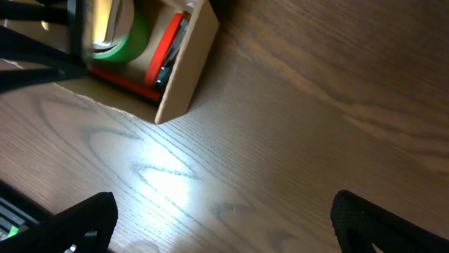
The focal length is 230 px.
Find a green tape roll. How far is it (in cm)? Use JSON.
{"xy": [130, 48], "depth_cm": 28.8}
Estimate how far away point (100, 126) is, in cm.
34.7
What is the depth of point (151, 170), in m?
0.348
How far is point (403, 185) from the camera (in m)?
0.305
